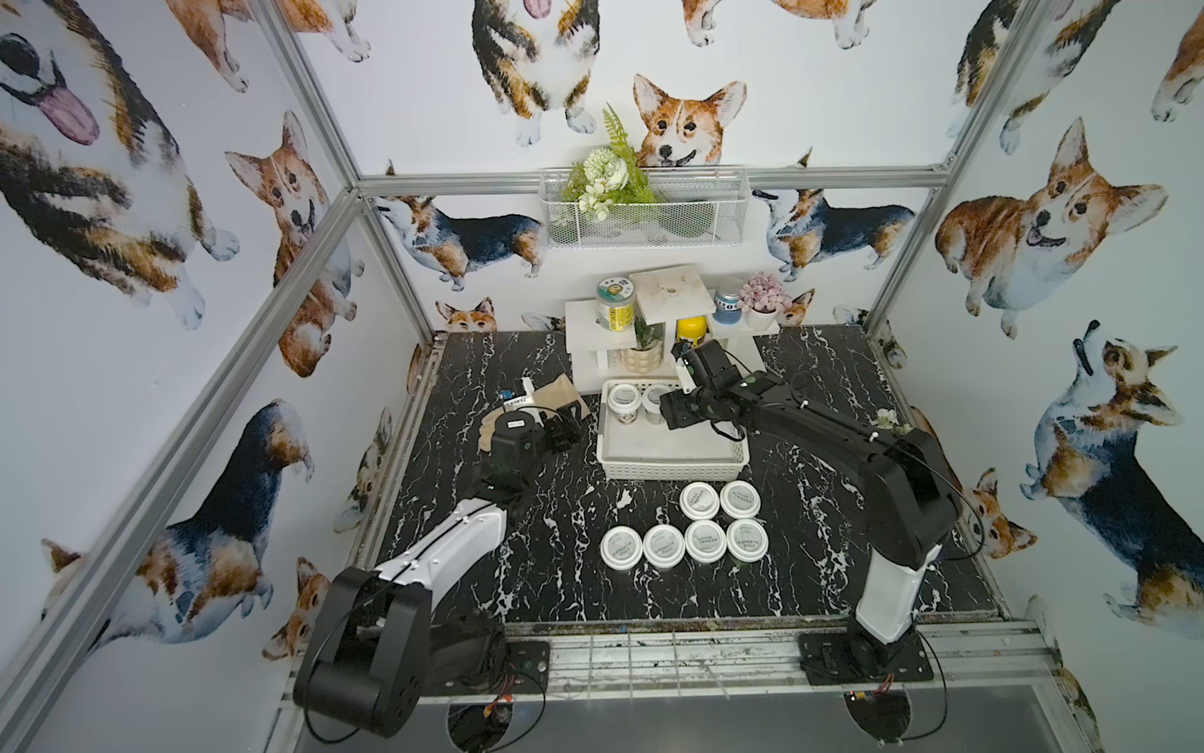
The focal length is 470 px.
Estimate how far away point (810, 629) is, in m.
0.791
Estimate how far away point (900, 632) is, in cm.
64.1
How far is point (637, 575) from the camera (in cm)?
84.7
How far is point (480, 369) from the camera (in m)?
1.169
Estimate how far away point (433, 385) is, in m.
1.143
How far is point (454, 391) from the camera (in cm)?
112.3
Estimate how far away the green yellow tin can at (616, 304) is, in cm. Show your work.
Edge pixels: (616, 277), (616, 331)
True size ≈ 11.4 cm
Size in pixels = 331 - 277 = 54 px
Depth = focal length * true size / size in pixels = 470 * 11.4 / 54 = 99.2 cm
